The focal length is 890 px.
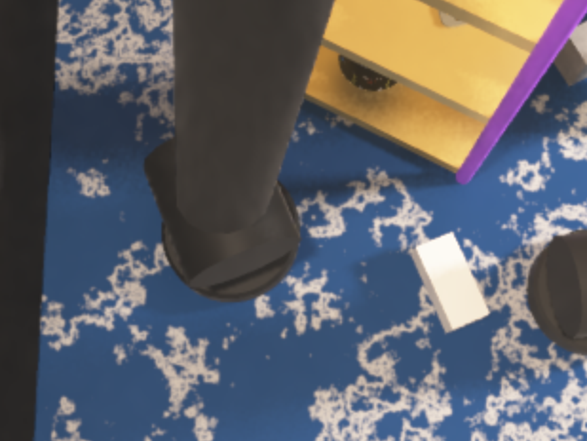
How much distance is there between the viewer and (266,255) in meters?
0.779

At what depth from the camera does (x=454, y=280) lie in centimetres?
86.2

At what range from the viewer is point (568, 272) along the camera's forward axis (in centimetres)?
78.6

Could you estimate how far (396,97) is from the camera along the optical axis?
0.928 metres

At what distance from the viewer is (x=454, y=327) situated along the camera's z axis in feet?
2.796

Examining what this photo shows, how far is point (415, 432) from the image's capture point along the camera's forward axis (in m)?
0.872

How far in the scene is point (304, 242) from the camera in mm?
913
